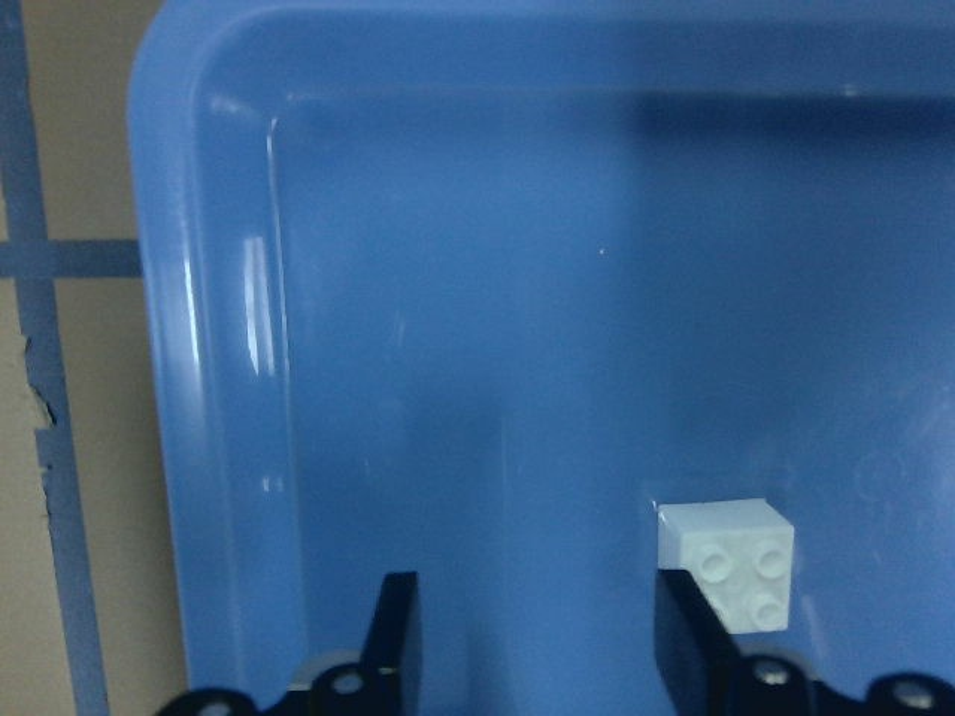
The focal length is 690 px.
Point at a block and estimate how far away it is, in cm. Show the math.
Position in the image: (734, 545)
Endpoints: (660, 566), (791, 566)
Span in pixels = 791 − 660 = 131 px
True span ≈ 3.5 cm
Depth = focal length × true span / span in pixels = 690 × 3.5 / 131 = 18.4 cm
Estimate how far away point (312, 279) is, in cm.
18.5
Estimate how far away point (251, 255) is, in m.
0.172
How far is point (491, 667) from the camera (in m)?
0.215
